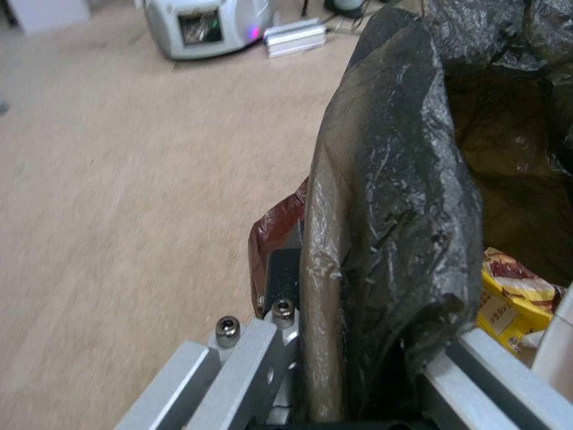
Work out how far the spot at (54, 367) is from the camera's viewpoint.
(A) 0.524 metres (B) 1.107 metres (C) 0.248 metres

A

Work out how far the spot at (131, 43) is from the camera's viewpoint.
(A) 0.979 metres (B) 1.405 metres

B

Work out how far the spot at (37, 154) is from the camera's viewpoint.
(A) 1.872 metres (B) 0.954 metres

B

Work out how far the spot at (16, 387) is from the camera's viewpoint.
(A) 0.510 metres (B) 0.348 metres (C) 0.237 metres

A

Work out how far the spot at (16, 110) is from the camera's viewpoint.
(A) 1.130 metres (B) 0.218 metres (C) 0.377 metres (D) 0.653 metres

A

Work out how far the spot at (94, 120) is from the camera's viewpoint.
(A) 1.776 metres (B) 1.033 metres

B

